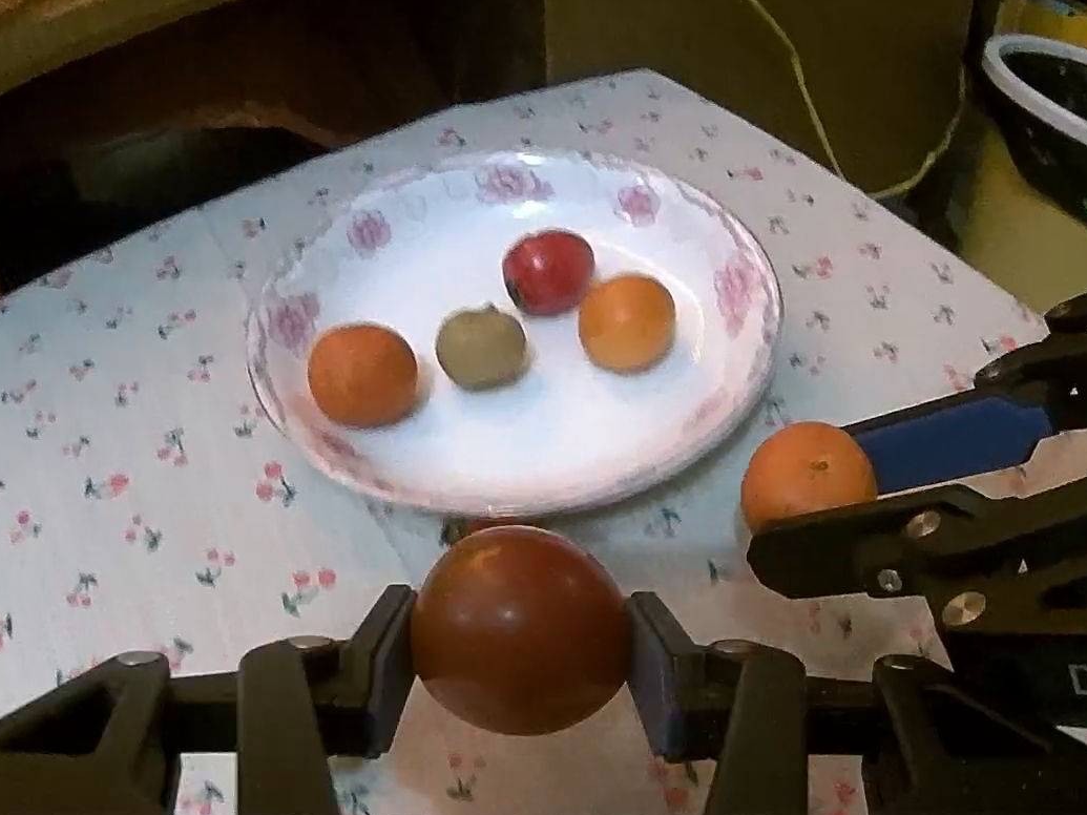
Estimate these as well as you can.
Q: is the tomato at pixel column 545, row 271 less than 60mm across
A: yes
Q: Tell me whether the cherry-print cloth at pixel column 72, row 484 is left or right of the small brownish-green fruit at pixel column 481, row 347 in the image.
A: left
Q: Does the small brownish-green fruit at pixel column 481, row 347 span less than 50mm in width?
A: yes
Q: Which direction in the image, down or up, should the cherry-print cloth at pixel column 72, row 484 be moved toward the small brownish-green fruit at pixel column 481, row 347?
A: up
Q: The cherry-print cloth at pixel column 72, row 484 is the destination. Which way should the tomato at pixel column 545, row 271 be pushed: left or right?
A: left
Q: Given that the white flowered plate at pixel column 575, row 437 won't move, must the cherry-print cloth at pixel column 72, row 484 go left or right to reach it?
A: right
